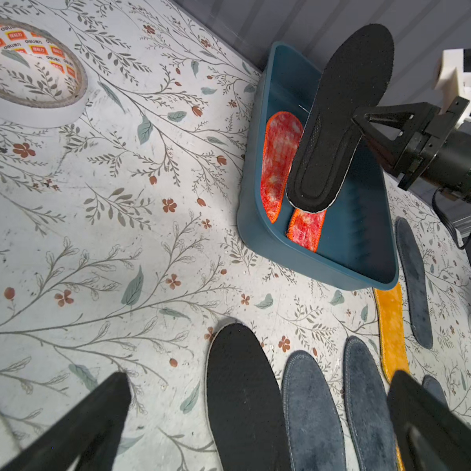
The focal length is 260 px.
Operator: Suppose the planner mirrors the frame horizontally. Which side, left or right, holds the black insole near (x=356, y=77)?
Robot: left
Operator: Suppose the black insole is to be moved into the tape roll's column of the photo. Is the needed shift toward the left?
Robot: yes
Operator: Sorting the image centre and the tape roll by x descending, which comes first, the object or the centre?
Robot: the centre
